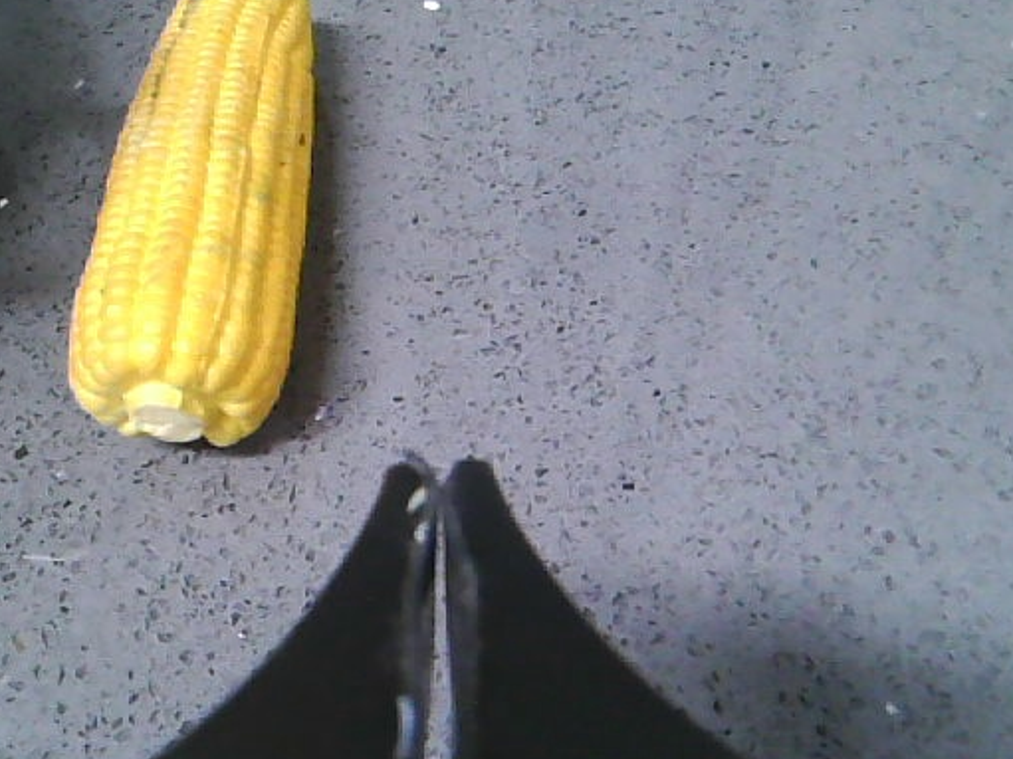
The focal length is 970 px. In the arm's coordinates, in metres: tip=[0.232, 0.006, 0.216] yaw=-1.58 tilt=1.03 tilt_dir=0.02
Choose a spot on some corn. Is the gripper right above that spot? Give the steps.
Corn: pixel (181, 333)
Going straight down, the gripper lands at: (480, 743)
Offset right in the image ≈ -0.058 m
Offset up in the image ≈ 0.072 m
Image right, in the arm's axes = (cos(yaw), sin(yaw)) = (cos(-1.58), sin(-1.58)) = (-0.009, -1.000)
Image up, in the arm's axes = (-sin(yaw), cos(yaw)) = (1.000, -0.009)
Move = offset right · image right + offset up · image up = -0.058 · (-0.009, -1.000) + 0.072 · (1.000, -0.009) = (0.073, 0.057) m
Target = tip + move = (0.232, 0.006) + (0.073, 0.057) = (0.305, 0.063) m
Length of the move = √(0.073² + 0.057²) = 0.093 m
Lined up (within 0.02 m)? 0.093 ≥ 0.02, so no
